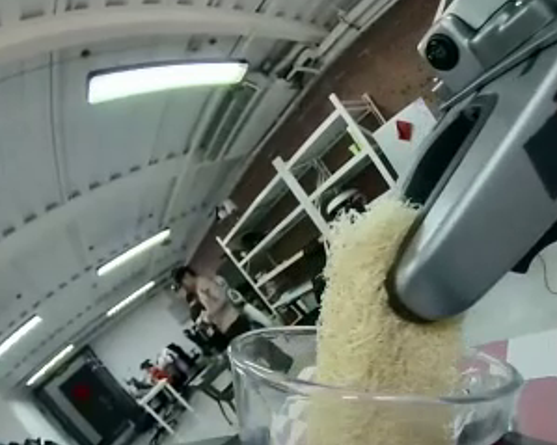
[request] The spot at pixel x=354, y=66 is how far from the camera?
[reply] ~290 centimeters
[request] The spot at pixel x=278, y=159 is how far from the camera?
[reply] ~325 centimeters
[request] The spot at pixel x=358, y=53 is how far from the camera?
[reply] ~282 centimeters
[request] The spot at pixel x=362, y=123 is how far from the camera?
[reply] ~301 centimeters
[request] The spot at pixel x=179, y=427 is how far from the camera?
[reply] ~396 centimeters
[request] The spot at pixel x=349, y=47 is how far from the camera?
[reply] ~287 centimeters
[request] How long would a straight line from the spot at pixel x=358, y=53 to the spot at pixel x=362, y=123 be?
[reply] ~75 centimeters
[request] What's the range from the camera to the spot at pixel x=246, y=136?
[reply] ~381 centimeters
